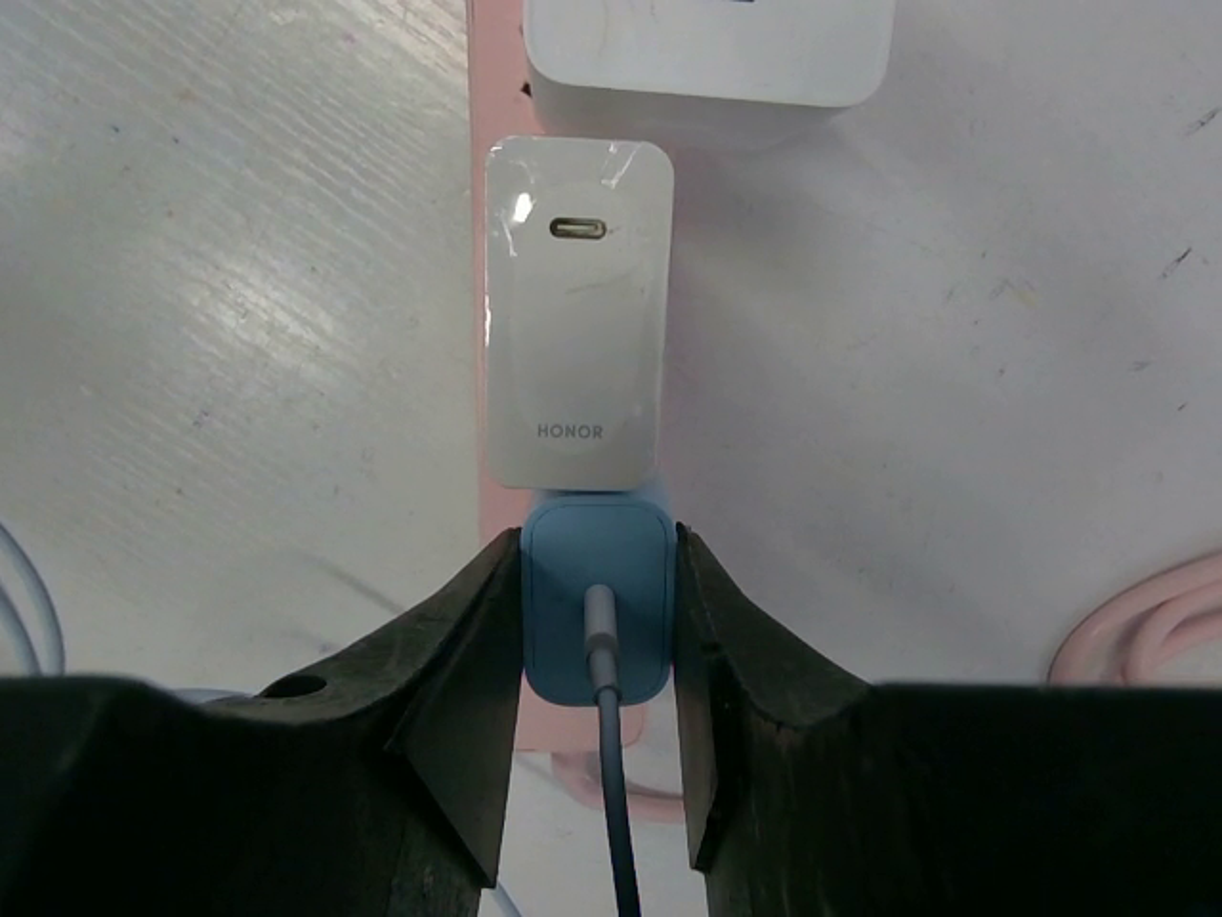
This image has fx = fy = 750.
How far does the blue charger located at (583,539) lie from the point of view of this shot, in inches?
5.1 inches

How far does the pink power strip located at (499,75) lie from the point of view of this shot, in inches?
6.2 inches

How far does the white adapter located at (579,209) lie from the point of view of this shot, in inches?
4.4 inches

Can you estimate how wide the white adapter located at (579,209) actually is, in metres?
0.028 metres

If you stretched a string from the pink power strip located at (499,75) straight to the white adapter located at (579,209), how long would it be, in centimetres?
6.4 centimetres

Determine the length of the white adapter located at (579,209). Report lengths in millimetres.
54 millimetres

